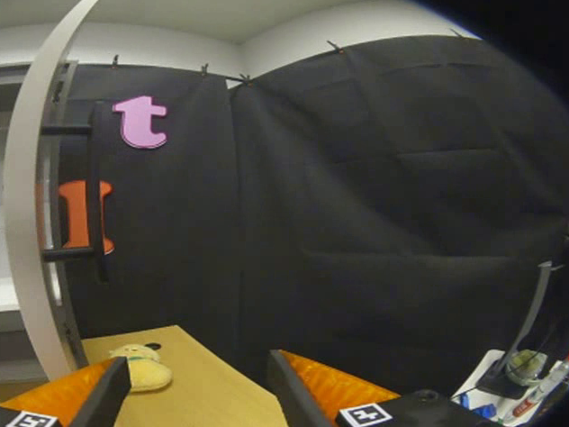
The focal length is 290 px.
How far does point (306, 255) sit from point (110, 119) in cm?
87.1

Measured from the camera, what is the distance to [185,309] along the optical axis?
0.98 metres

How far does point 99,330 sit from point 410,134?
49.16 inches

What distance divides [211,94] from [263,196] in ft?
1.84

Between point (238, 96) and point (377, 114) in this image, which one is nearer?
point (377, 114)

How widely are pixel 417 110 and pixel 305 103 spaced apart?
43.5cm

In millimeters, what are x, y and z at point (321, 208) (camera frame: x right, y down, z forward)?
(126, -21, 980)

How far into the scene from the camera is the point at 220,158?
1.14 metres

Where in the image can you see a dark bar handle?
[94, 195]

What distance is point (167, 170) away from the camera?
0.98 metres

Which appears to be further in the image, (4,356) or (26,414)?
(4,356)

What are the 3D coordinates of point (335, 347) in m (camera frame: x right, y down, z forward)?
(0.199, 0.495, 0.895)

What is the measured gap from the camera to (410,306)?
78.6 cm

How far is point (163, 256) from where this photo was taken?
37.15 inches

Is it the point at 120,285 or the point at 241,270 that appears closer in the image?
the point at 120,285

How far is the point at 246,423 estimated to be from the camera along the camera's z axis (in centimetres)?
44.6

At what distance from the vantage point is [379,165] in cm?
89.3

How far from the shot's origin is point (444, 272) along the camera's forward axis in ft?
2.44
